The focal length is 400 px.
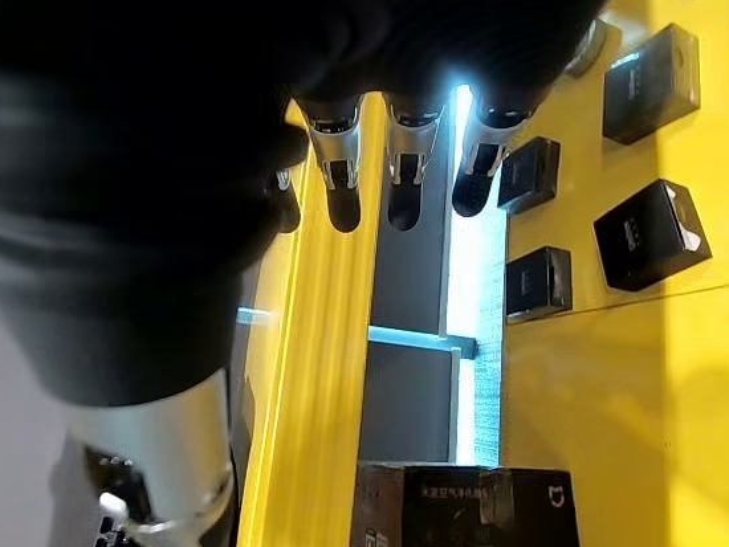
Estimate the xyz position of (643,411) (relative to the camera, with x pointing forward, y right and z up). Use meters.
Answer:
(0.447, 0.322, -0.160)

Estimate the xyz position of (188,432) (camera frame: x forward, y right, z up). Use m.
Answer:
(0.093, -0.042, -0.038)

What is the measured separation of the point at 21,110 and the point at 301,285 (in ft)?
0.770

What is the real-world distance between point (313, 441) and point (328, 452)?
16mm

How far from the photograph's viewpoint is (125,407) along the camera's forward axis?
81 millimetres

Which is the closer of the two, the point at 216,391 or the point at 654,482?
the point at 216,391

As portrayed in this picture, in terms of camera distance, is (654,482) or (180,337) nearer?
(180,337)

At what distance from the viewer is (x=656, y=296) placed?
18.22 inches

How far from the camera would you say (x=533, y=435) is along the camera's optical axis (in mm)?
598

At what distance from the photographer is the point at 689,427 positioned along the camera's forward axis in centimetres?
40.0

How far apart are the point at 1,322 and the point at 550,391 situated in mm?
1041

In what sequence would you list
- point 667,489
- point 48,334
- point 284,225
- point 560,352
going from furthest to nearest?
point 560,352
point 667,489
point 284,225
point 48,334

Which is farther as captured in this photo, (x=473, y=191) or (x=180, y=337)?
(x=473, y=191)

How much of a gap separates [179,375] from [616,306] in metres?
0.559

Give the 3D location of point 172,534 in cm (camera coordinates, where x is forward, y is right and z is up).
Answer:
(12.2, -6.0, -8.2)

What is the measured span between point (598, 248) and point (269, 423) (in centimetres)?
50.9

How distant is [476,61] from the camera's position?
2.93 inches

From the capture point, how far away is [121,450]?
0.092 meters

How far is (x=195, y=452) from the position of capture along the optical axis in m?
0.100

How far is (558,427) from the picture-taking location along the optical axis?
553 millimetres

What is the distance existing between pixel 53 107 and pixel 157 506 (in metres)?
0.110

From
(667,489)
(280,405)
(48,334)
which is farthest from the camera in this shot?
(667,489)

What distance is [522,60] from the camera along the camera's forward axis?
0.247 feet
